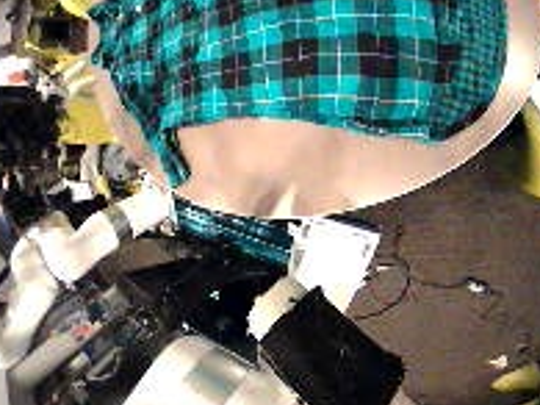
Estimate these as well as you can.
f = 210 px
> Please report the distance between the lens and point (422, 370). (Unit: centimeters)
116.3 cm
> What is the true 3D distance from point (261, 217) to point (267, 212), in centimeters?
1.5 cm
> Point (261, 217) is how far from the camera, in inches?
12.5 in
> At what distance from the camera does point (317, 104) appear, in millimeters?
210 mm
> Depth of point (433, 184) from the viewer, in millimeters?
788 mm
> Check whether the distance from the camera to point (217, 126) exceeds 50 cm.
no
